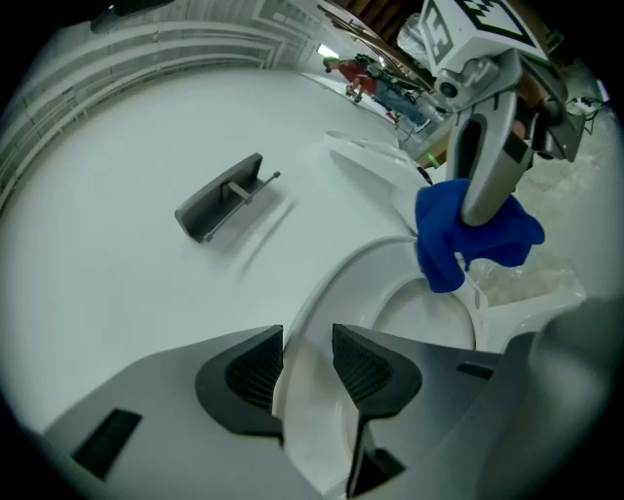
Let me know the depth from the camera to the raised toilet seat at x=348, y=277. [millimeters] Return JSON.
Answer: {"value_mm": 141}
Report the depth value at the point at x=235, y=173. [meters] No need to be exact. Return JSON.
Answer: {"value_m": 0.32}
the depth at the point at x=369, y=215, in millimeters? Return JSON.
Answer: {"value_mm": 635}
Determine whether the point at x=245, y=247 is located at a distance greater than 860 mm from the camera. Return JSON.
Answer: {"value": false}
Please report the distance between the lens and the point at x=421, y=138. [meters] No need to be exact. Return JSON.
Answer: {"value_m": 1.35}
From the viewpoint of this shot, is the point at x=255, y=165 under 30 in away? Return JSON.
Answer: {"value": true}
